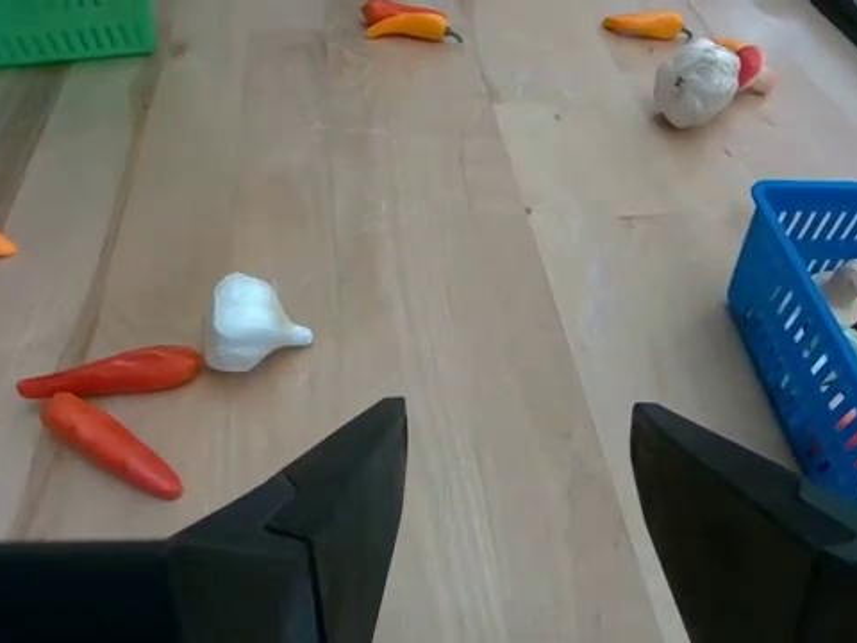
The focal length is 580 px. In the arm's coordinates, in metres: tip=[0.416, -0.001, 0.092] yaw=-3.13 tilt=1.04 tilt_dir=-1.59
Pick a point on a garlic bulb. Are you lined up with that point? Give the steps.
Garlic bulb: at (254, 322)
Going straight down, the gripper lands at: (487, 573)
Error right in the image ≈ -0.084 m
Error up in the image ≈ 0.074 m
Image right, in the arm's axes = (cos(yaw), sin(yaw)) = (cos(-3.13), sin(-3.13)) = (-1.000, -0.012)
Image up, in the arm's axes = (-sin(yaw), cos(yaw)) = (0.012, -1.000)
Move = error right * image right + error up * image up = -0.084 * (-1.000, -0.012) + 0.074 * (0.012, -1.000) = (0.085, -0.073) m
Target = tip + move = (0.416, -0.001) + (0.085, -0.073) = (0.501, -0.074) m
Length of the move = sqrt(0.085^2 + (-0.073)^2) = 0.112 m
Lined up (within 0.02 m)? 0.112 >= 0.02, so no
